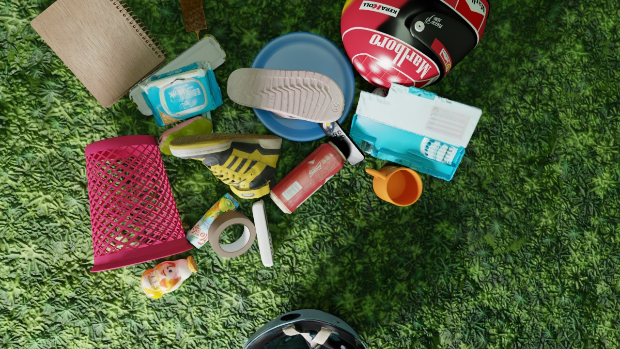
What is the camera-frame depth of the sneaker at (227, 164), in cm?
85.7
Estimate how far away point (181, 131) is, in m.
0.844
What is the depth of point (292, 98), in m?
0.855
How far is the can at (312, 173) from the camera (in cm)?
92.5
